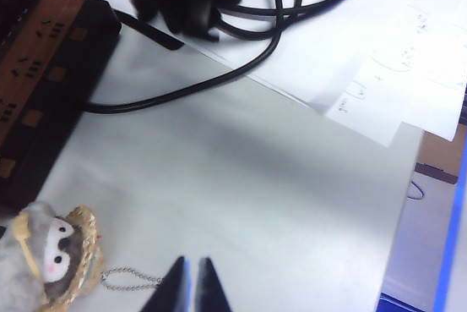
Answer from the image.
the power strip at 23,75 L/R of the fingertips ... left
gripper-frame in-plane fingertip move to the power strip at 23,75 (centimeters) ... left 16.7, down 5.1
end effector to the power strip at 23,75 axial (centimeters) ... 22.9
